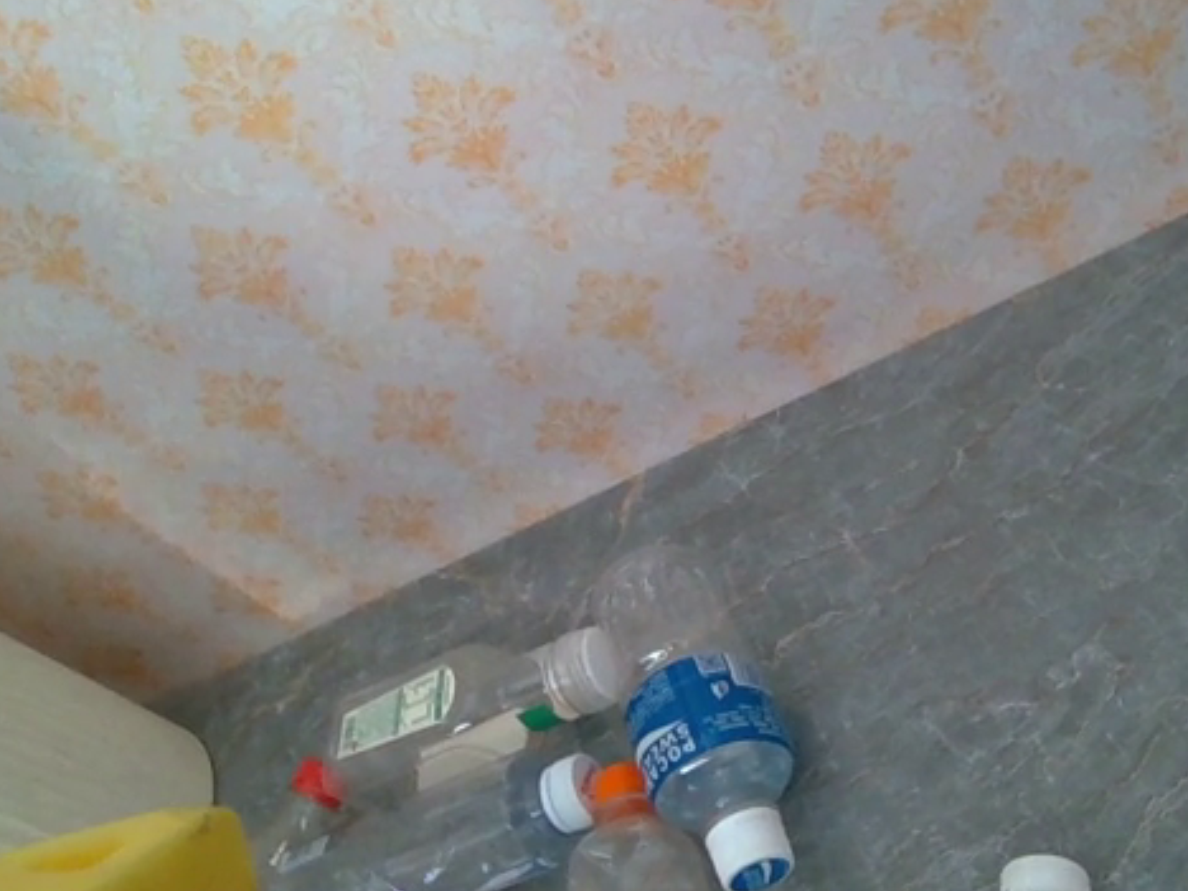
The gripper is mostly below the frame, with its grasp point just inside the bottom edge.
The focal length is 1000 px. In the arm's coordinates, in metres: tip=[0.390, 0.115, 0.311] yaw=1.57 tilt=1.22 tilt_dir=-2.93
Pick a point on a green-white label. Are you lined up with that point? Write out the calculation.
Green-white label: at (415, 704)
Going straight down, the gripper lands: below the image
Gap right in the image: about -0.321 m
Gap up in the image: about 0.204 m
Image right, in the arm's axes = (cos(yaw), sin(yaw)) = (cos(1.57), sin(1.57)) = (0.001, 1.000)
Image up, in the arm's axes = (-sin(yaw), cos(yaw)) = (-1.000, 0.001)
Move = gap right * image right + gap up * image up = -0.321 * (0.001, 1.000) + 0.204 * (-1.000, 0.001) = (-0.204, -0.321) m
Goal = tip + move = (0.390, 0.115) + (-0.204, -0.321) = (0.186, -0.206) m
Distance to move = sqrt((-0.204)^2 + (-0.321)^2) = 0.380 m
Lined up (within 0.02 m)? 0.380 >= 0.02, so no
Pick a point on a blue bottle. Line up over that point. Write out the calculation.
Blue bottle: at (709, 734)
Going straight down, the gripper lands: below the image
Gap right in the image: about -0.148 m
Gap up in the image: about 0.145 m
Image right, in the arm's axes = (cos(yaw), sin(yaw)) = (cos(1.57), sin(1.57)) = (0.001, 1.000)
Image up, in the arm's axes = (-sin(yaw), cos(yaw)) = (-1.000, 0.001)
Move = gap right * image right + gap up * image up = -0.148 * (0.001, 1.000) + 0.145 * (-1.000, 0.001) = (-0.145, -0.148) m
Goal = tip + move = (0.390, 0.115) + (-0.145, -0.148) = (0.245, -0.033) m
Distance to move = sqrt((-0.145)^2 + (-0.148)^2) = 0.207 m
Lined up to begin with (within 0.02 m)? 0.207 >= 0.02, so no
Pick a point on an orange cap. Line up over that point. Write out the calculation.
Orange cap: at (618, 780)
Going straight down, the gripper lands: below the image
Gap right in the image: about -0.209 m
Gap up in the image: about 0.148 m
Image right, in the arm's axes = (cos(yaw), sin(yaw)) = (cos(1.57), sin(1.57)) = (0.001, 1.000)
Image up, in the arm's axes = (-sin(yaw), cos(yaw)) = (-1.000, 0.001)
Move = gap right * image right + gap up * image up = -0.209 * (0.001, 1.000) + 0.148 * (-1.000, 0.001) = (-0.148, -0.209) m
Goal = tip + move = (0.390, 0.115) + (-0.148, -0.209) = (0.242, -0.094) m
Distance to move = sqrt((-0.148)^2 + (-0.209)^2) = 0.256 m
Lined up to begin with (within 0.02 m)? 0.256 >= 0.02, so no
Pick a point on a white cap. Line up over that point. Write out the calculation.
White cap: at (747, 844)
Going straight down, the gripper lands: below the image
Gap right in the image: about -0.142 m
Gap up in the image: about 0.106 m
Image right, in the arm's axes = (cos(yaw), sin(yaw)) = (cos(1.57), sin(1.57)) = (0.001, 1.000)
Image up, in the arm's axes = (-sin(yaw), cos(yaw)) = (-1.000, 0.001)
Move = gap right * image right + gap up * image up = -0.142 * (0.001, 1.000) + 0.106 * (-1.000, 0.001) = (-0.106, -0.142) m
Goal = tip + move = (0.390, 0.115) + (-0.106, -0.142) = (0.284, -0.027) m
Distance to move = sqrt((-0.106)^2 + (-0.142)^2) = 0.177 m
Lined up to begin with (within 0.02 m)? 0.177 >= 0.02, so no
